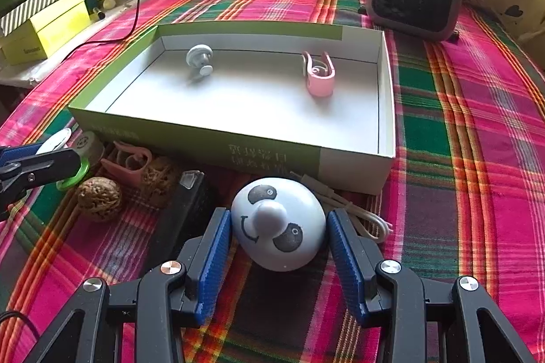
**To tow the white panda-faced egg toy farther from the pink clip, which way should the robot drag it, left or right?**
right

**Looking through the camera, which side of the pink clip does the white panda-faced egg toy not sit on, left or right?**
left

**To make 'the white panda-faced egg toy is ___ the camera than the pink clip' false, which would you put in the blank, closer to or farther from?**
farther from

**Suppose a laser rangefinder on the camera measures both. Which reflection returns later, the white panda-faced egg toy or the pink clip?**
the pink clip

